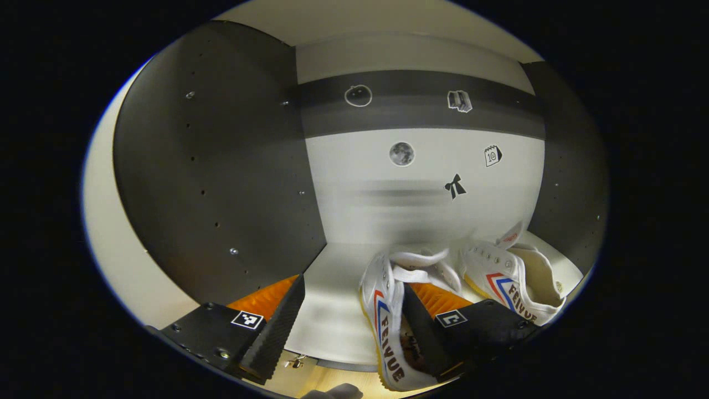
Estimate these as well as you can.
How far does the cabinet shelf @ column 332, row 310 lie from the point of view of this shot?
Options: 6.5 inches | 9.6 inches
6.5 inches
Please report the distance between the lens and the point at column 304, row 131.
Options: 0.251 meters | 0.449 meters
0.251 meters
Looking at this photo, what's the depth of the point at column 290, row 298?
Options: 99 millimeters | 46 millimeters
99 millimeters
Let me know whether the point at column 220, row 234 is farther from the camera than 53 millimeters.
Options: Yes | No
Yes
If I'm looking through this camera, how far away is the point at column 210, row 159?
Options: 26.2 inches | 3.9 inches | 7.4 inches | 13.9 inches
3.9 inches
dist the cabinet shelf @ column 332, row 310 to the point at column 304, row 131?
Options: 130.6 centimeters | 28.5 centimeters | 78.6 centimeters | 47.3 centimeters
28.5 centimeters
